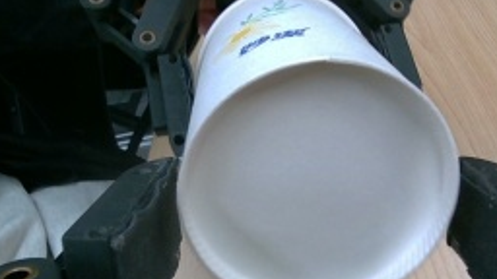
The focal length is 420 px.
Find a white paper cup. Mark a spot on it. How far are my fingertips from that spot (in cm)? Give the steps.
Where the fingertips would meet: pixel (313, 194), depth ≈ 11.2 cm
White paper cup: pixel (319, 173), depth ≈ 8.1 cm
Forward = object depth - fingertip depth = 8.1 - 11.2 = -3.1 cm
Right of the fingertips ≈ -0.1 cm
Down from the fingertips ≈ -0.6 cm
Straight-line distance = √(forward² + right² + down²) = √((-3.1)² + (-0.1)² + (-0.6)²) = 3.2 cm
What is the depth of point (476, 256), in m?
0.09
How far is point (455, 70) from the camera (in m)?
0.34
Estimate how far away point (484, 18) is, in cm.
38.3
